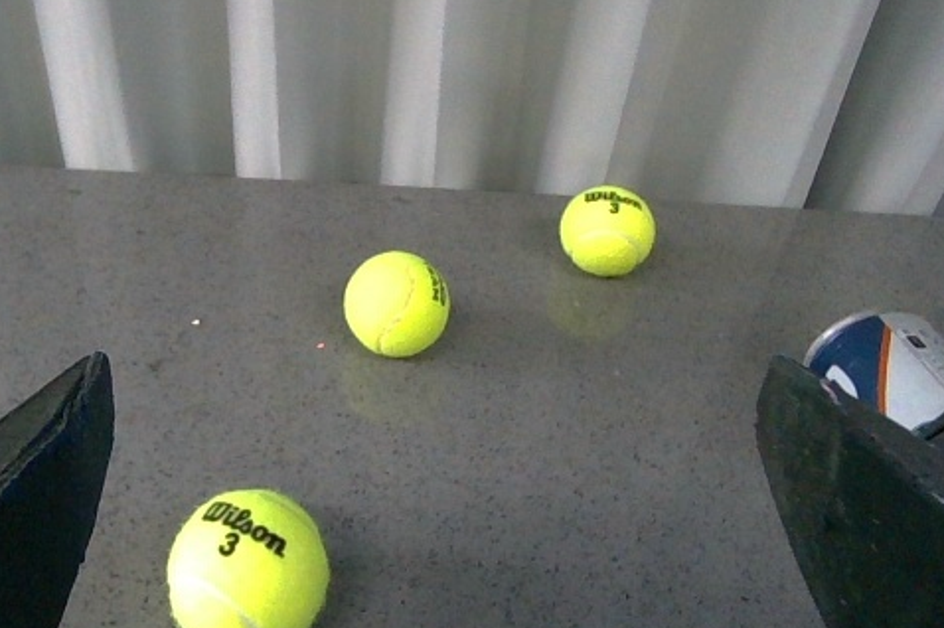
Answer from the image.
Q: Using clock directions with 12 straight ahead, is the ball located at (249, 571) nearer 3 o'clock or 9 o'clock for someone behind the camera facing the same way?
1: 9 o'clock 2: 3 o'clock
A: 1
Q: With the camera turning rightward, would whatever is at the centre of the current view leave the shot later or earlier than the ball?
1: earlier 2: later
A: 2
